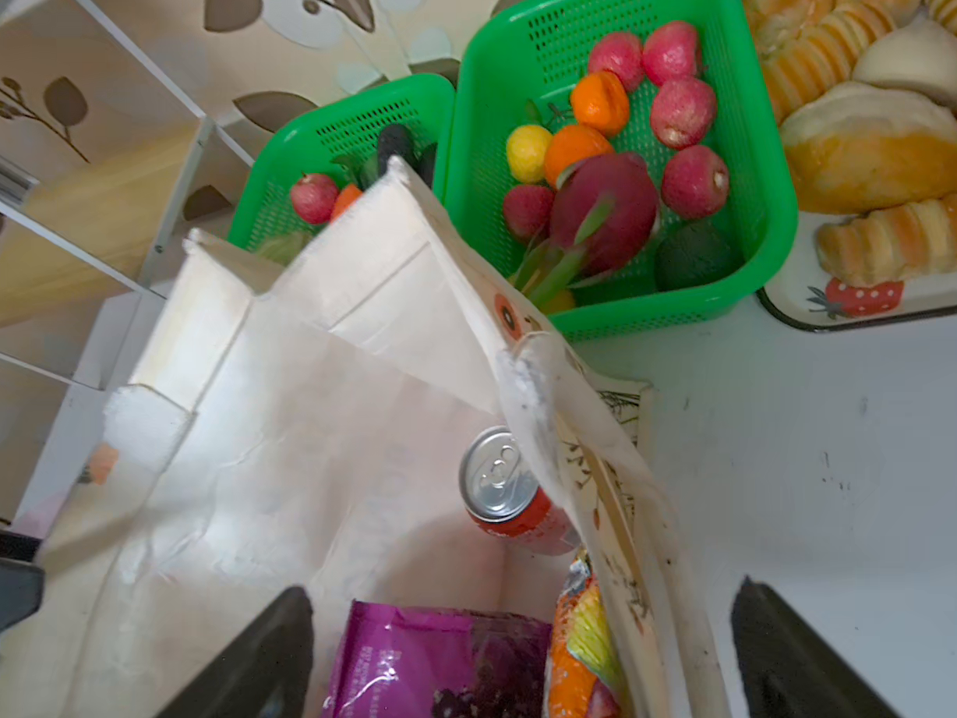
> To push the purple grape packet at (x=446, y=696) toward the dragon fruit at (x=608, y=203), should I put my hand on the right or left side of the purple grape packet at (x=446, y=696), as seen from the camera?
Left
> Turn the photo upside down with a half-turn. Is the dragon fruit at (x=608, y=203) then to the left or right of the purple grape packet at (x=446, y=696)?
Left
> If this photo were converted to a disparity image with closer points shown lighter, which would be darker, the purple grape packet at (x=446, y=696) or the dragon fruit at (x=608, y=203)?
The dragon fruit
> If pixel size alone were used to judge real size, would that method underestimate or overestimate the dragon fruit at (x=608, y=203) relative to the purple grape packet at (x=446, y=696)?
Underestimate
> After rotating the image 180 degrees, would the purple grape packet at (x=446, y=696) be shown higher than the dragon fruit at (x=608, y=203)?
Yes
